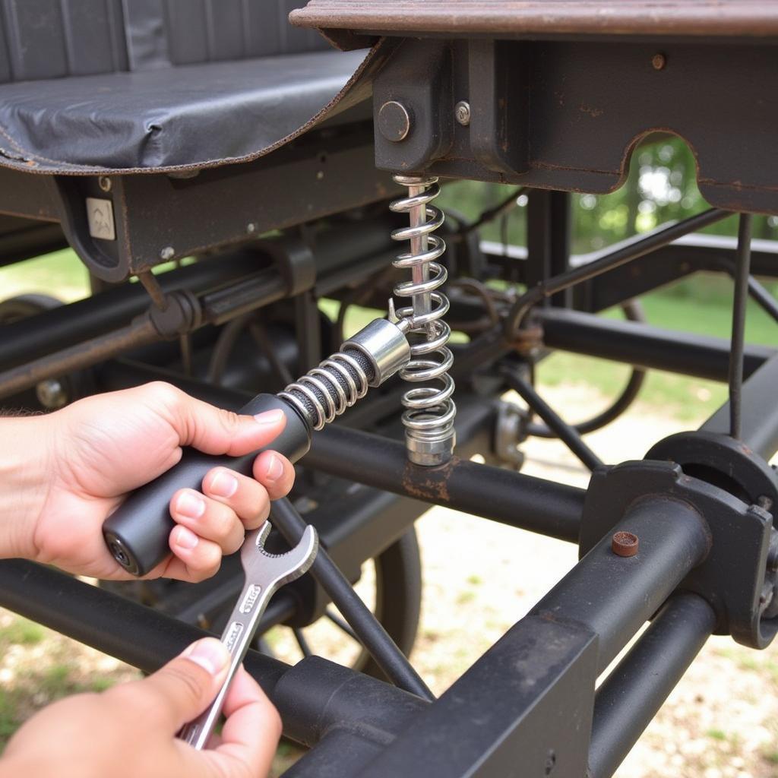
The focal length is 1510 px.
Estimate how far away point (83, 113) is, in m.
0.854
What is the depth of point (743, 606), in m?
0.831
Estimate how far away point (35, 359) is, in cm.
108.2
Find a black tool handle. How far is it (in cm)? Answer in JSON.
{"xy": [153, 498], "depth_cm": 71.8}
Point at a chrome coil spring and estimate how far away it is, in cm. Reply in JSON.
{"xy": [424, 325], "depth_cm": 84.7}
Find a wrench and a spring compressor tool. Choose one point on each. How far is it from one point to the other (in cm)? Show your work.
Wrench: at (251, 611), depth ~ 72.0 cm
Spring compressor tool: at (333, 387), depth ~ 76.9 cm
Difference in the image plane ~ 11.3 cm
Depth difference = 76.9 - 72.0 = 4.9 cm
Total distance = sqrt(difference in the image plane**2 + depth difference**2) = sqrt(11.3**2 + 4.9**2) = 12.3 cm
